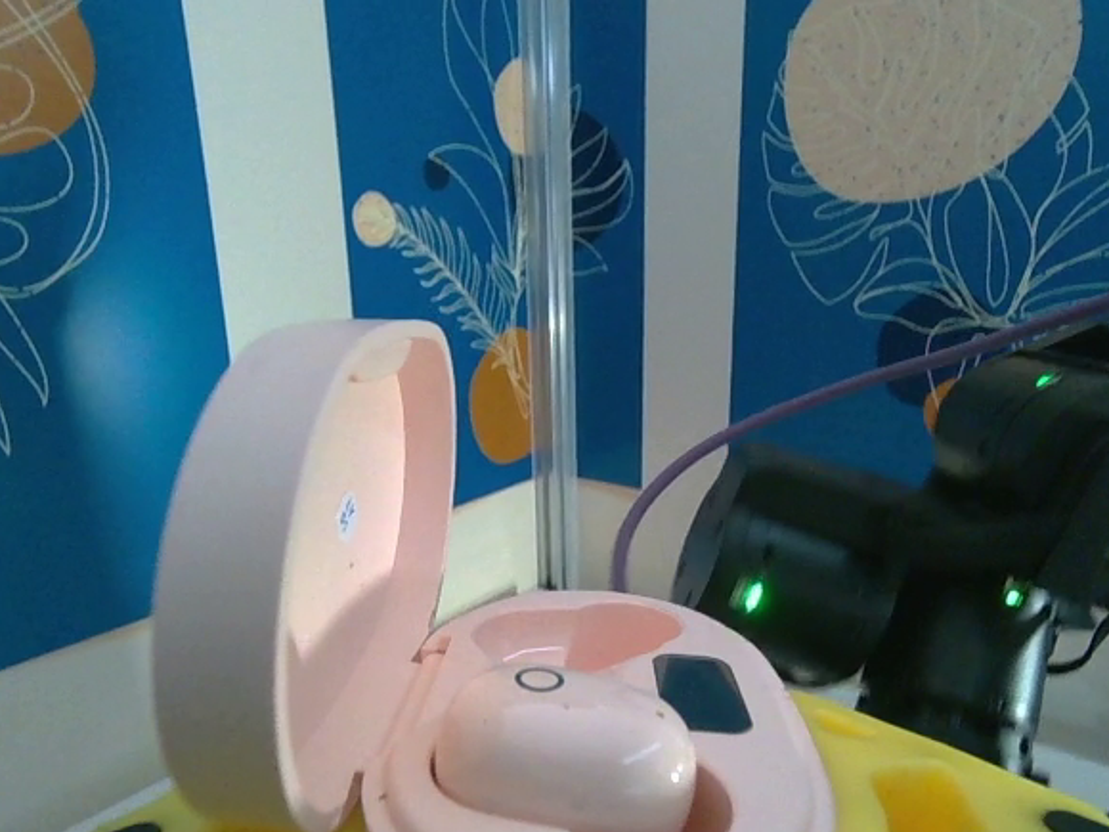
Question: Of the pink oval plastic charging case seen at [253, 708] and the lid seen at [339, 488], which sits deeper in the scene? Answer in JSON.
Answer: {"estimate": "lid"}

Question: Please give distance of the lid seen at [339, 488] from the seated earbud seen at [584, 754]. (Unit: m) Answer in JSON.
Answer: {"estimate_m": 0.03}

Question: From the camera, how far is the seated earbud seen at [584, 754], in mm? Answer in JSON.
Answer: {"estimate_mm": 58}

